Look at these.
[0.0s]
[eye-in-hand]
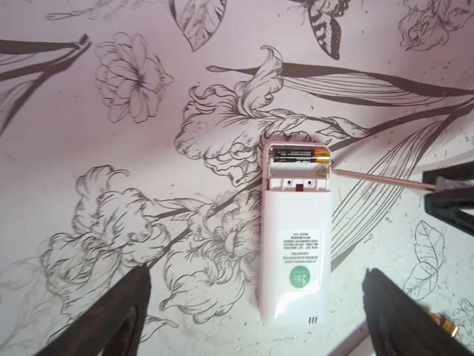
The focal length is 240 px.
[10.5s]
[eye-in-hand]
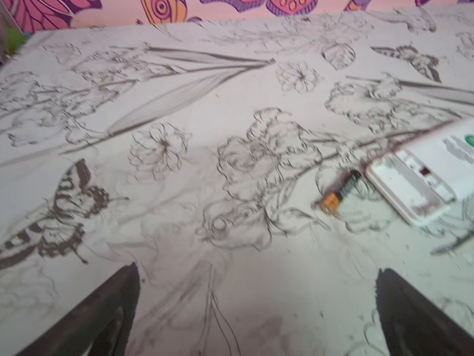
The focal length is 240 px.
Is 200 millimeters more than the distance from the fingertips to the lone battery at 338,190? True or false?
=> True
